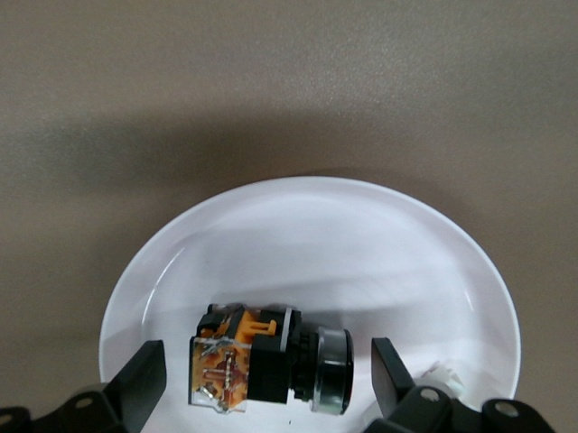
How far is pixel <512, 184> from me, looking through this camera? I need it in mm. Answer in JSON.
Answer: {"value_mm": 150}
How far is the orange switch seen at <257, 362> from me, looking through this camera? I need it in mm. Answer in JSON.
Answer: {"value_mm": 138}
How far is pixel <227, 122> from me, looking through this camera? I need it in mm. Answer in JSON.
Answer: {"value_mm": 143}
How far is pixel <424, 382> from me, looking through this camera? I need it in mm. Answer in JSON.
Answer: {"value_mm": 170}
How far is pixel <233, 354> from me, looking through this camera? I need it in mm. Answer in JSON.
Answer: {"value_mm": 141}
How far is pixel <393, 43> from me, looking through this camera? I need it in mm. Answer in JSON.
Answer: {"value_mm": 134}
